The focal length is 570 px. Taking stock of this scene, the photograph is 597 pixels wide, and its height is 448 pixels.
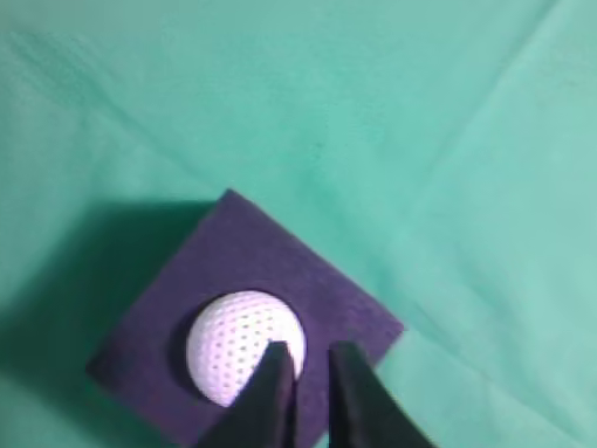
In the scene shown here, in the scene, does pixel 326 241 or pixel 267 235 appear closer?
pixel 267 235

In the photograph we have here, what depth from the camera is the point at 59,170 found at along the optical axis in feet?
0.957

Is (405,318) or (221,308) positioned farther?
(405,318)

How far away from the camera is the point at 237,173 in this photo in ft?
0.950

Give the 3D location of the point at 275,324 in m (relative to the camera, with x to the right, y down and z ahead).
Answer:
(-0.008, 0.034, 0.192)

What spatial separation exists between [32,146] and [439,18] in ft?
0.707

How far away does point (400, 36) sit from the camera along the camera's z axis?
0.291m

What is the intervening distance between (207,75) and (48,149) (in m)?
0.088

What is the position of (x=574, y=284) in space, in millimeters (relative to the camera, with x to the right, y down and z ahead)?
(138, 31, 287)

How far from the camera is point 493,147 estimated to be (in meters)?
0.289

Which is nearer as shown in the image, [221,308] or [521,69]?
[221,308]

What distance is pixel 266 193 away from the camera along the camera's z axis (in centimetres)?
28.8

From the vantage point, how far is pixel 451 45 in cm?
29.1

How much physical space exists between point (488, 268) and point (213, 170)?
14.7cm

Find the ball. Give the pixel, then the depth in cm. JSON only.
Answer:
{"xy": [233, 338], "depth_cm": 18.9}

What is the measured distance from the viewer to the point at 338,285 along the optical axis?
0.669ft

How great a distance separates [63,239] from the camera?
29.1cm

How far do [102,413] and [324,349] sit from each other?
145 millimetres

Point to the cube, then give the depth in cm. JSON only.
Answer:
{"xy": [329, 290], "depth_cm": 20.4}
